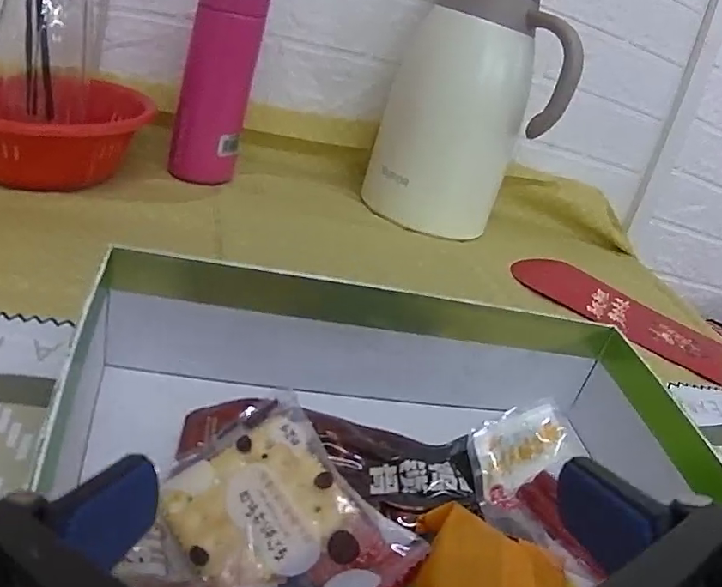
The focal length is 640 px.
Operator: So how far is the point at x=477, y=492 from the point at x=530, y=392?
Options: 4.6 in | 7.1 in
Robot: 4.6 in
Operator: For this image, determine the depth of the point at x=530, y=392.
Options: 28.5 in | 20.2 in | 14.4 in
Robot: 14.4 in
Operator: Compared with the point at x=56, y=73, is the point at x=477, y=492 closer to the camera?
Options: No | Yes
Robot: Yes
Operator: Looking from the camera, how much further away is the point at x=467, y=63 than the point at x=13, y=96?
Options: 6.0 in | 1.9 in | 3.3 in
Robot: 3.3 in
Operator: is the point at x=646, y=517 nearer to camera compared to the point at x=245, y=22
Options: Yes | No
Robot: Yes
Operator: How far apart are the point at x=13, y=96 and the point at x=467, y=63 in real space, point to point?
Options: 15.5 in | 30.3 in
Robot: 15.5 in
Operator: How far is the point at x=56, y=73 located from the point at x=245, y=22?
Options: 22.6 in | 6.5 in | 9.9 in | 14.9 in
Robot: 6.5 in
